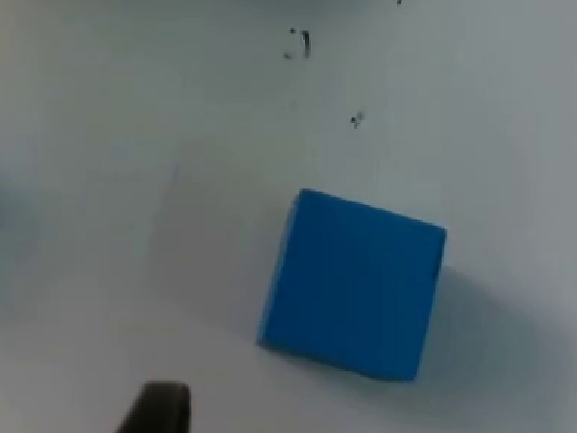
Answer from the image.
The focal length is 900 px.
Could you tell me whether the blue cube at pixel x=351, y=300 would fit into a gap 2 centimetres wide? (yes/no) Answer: No.
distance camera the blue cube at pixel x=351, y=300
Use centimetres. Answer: 28.0 centimetres.
